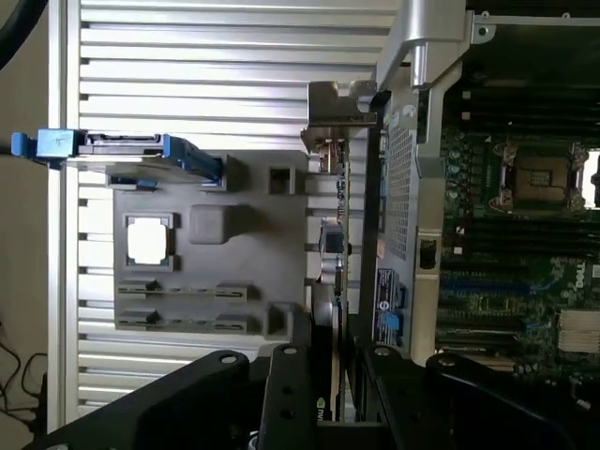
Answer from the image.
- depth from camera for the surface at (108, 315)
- Maybe 42.9 cm.
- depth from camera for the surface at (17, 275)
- Maybe 134.6 cm.
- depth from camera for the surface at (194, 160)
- Maybe 29.6 cm.
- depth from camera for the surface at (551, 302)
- Maybe 38.6 cm.
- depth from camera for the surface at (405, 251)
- Maybe 26.9 cm.
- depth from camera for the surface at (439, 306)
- Maybe 39.2 cm.
